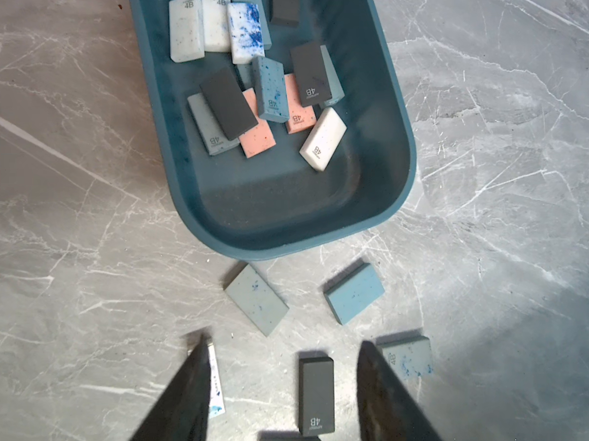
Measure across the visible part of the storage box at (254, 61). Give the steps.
True size ≈ 16.3 cm
Opposite edges: (147, 86), (382, 32)
Size in pixels = √((382 - 147)² + (86 - 32)²) = 241 px
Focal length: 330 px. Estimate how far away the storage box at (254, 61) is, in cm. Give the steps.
Distance = focal length · true size / size in pixels = 330 · 16.3 / 241 = 22.3 cm
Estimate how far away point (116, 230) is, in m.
0.228
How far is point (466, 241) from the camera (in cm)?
30.4
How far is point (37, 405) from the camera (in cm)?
19.9
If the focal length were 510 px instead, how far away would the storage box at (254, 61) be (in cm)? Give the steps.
Distance = focal length · true size / size in pixels = 510 · 16.3 / 241 = 34.5 cm
